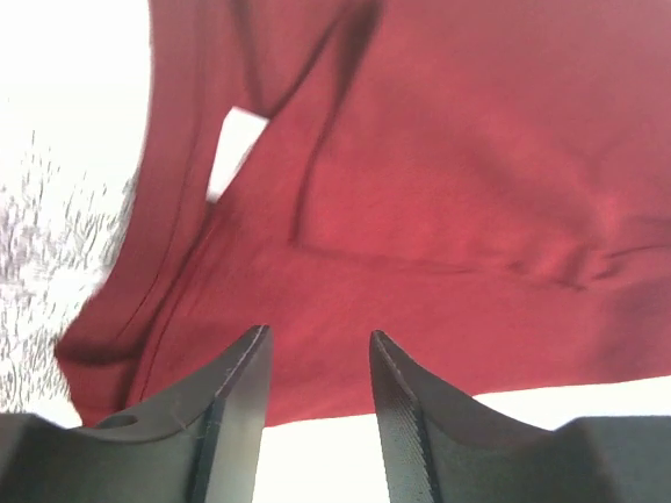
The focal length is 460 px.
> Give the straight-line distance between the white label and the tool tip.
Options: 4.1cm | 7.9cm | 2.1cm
7.9cm
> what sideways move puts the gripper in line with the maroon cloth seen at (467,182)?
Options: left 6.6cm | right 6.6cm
right 6.6cm
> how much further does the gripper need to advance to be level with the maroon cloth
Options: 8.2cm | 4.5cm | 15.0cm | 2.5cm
8.2cm
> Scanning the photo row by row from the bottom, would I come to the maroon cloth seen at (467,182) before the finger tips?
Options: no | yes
no
